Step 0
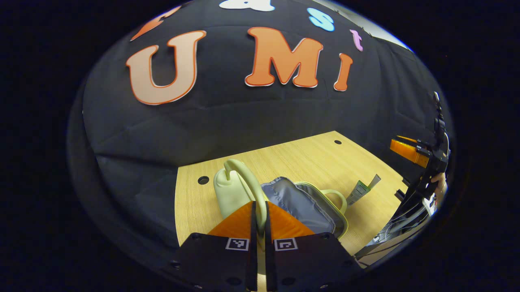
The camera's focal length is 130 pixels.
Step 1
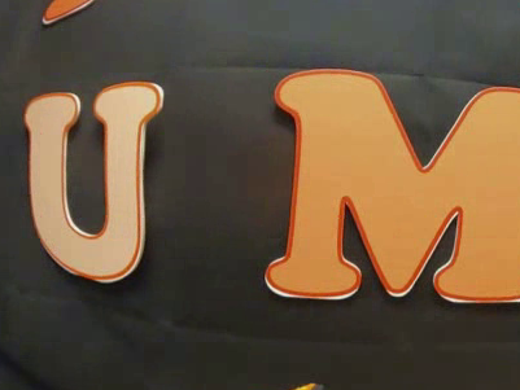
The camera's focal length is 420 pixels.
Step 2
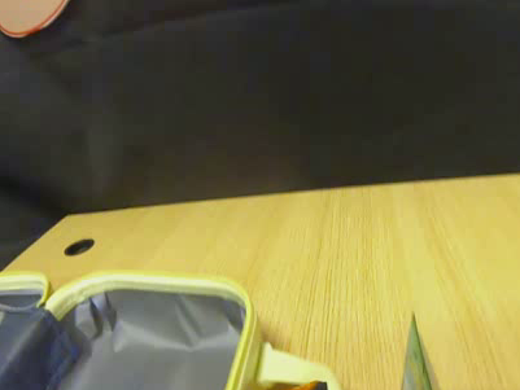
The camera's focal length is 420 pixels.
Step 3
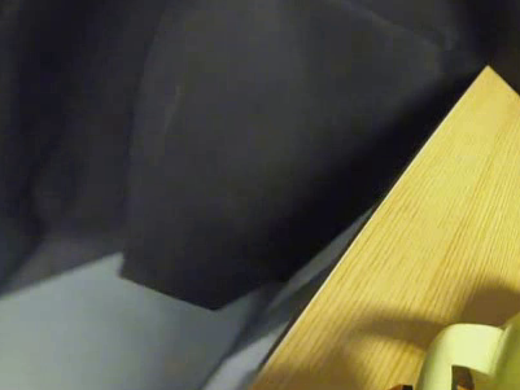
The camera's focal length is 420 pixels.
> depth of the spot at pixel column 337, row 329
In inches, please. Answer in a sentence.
That's 8.7 in.
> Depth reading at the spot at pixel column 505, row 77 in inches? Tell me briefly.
19.0 in from the camera.
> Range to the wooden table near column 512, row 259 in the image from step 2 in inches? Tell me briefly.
Estimated at 14.9 in.
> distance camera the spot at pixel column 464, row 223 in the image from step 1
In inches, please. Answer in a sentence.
I'd say 18.4 in.
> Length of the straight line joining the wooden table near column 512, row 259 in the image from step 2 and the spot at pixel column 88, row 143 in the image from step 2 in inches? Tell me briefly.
approx 27.4 in
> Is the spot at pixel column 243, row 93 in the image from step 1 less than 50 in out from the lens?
yes
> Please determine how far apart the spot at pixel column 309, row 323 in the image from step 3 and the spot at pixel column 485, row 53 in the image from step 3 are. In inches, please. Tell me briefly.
Looks like 18.9 in.
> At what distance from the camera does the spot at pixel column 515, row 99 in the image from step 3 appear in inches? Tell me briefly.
18.9 in, roughly.
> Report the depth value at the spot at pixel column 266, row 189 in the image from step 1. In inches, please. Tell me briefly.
Somewhere near 21.8 in.
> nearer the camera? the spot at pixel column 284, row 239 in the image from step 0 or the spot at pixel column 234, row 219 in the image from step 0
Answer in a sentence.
The spot at pixel column 284, row 239 in the image from step 0 is nearer.
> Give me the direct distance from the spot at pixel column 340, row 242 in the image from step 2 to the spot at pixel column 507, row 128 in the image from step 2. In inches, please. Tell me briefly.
Just about 12.9 in.
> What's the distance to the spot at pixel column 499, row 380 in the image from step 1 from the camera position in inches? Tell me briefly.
About 18.9 in.
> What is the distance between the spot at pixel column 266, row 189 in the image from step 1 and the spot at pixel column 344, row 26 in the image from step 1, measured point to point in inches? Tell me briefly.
Approximately 10.4 in.
